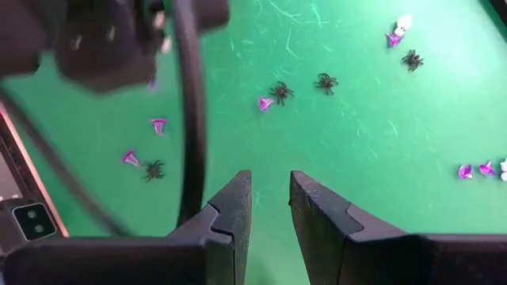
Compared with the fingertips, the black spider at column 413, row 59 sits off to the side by 233mm right.
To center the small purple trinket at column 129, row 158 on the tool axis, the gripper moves 171mm left and 84mm down.
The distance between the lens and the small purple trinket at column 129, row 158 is 336mm.
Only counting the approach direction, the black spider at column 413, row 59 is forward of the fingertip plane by 312mm.
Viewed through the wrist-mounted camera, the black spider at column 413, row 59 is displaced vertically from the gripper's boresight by 34mm up.
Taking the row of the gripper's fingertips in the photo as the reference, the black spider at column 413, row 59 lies above it.
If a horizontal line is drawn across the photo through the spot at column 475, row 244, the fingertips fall above it.
